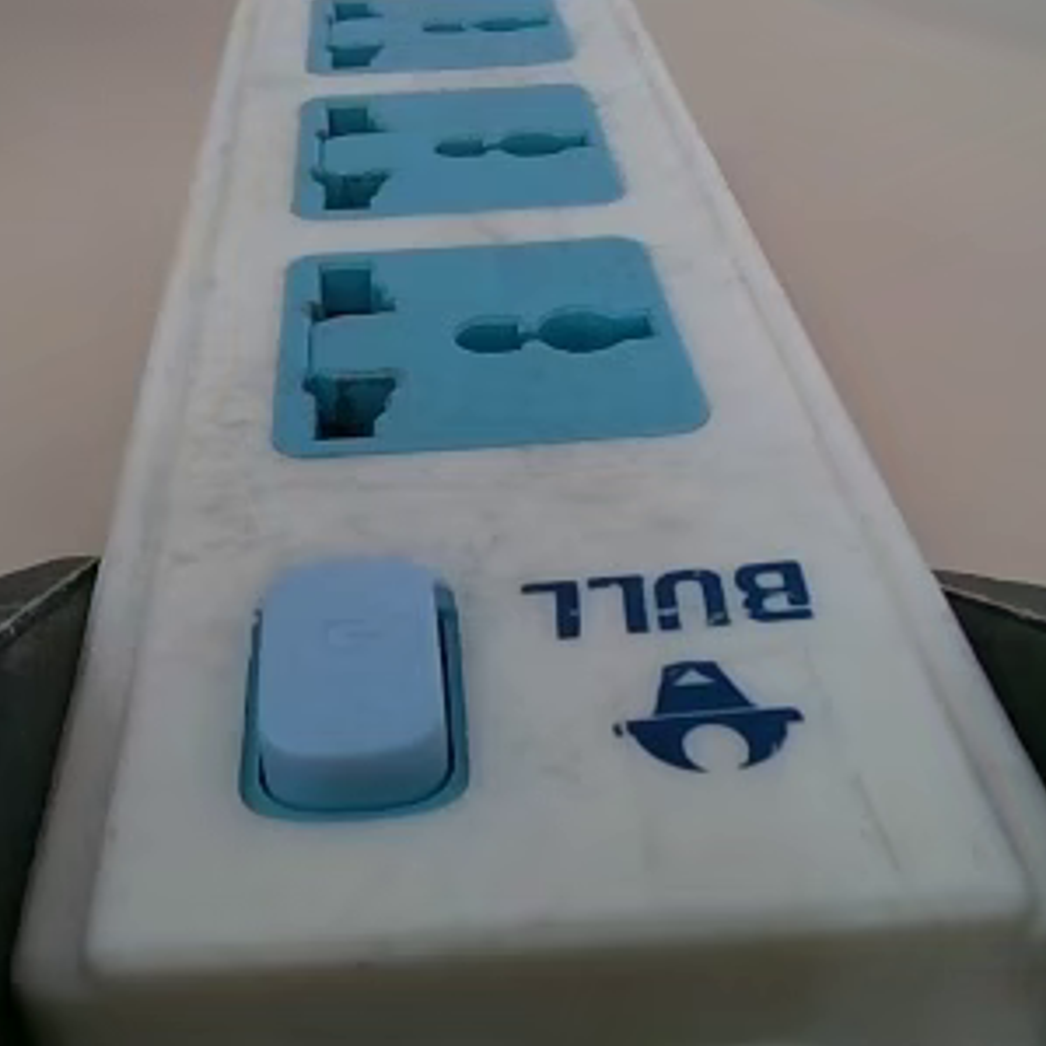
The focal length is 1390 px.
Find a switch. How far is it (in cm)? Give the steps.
Position in the image: (348, 697)
Opposite edges: (253, 683), (446, 683)
Span in the image = 446 − 253 = 193 px
True span ≈ 1.0 cm
Distance from the camera = focal length × true span ÷ span in the image = 1390 × 1.0 ÷ 193 = 7.2 cm
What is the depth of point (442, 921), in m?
0.066
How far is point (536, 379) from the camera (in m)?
0.102
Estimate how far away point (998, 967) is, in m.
0.066
